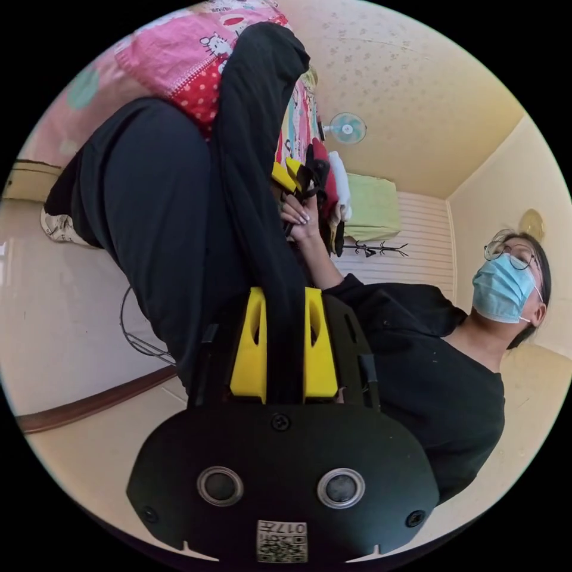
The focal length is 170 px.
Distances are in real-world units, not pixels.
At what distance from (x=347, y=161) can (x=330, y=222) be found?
1817 mm

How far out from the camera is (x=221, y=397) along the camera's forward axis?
0.189 ft

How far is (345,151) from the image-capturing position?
1.60 m

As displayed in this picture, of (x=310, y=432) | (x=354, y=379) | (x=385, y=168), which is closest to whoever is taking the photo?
(x=310, y=432)

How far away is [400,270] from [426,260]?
54.1 cm

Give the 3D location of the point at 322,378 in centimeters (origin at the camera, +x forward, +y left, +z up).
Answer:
(6.6, -1.4, -3.7)

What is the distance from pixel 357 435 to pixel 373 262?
273.3 cm

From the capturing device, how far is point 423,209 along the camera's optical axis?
2110mm

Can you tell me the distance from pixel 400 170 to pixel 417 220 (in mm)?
899

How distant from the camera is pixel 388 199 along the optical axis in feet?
6.64

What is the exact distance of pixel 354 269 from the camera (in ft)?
8.08

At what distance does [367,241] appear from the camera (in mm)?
2375

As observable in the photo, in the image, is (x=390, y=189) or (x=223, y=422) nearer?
(x=223, y=422)

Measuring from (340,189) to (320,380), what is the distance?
780 millimetres

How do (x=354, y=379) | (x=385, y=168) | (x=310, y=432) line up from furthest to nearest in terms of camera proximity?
(x=385, y=168) > (x=354, y=379) > (x=310, y=432)

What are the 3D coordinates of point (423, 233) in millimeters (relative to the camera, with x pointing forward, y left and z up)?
(2166, -2217, 983)

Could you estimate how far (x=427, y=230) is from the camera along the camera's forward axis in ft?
7.02

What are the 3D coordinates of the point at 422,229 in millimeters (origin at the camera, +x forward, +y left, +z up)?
(2161, -2199, 1053)

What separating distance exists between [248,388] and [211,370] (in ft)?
0.06

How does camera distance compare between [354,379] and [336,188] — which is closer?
[354,379]

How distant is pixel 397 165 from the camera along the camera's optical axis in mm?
1611

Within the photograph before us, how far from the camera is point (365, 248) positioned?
2.34 m

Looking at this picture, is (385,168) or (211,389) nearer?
(211,389)
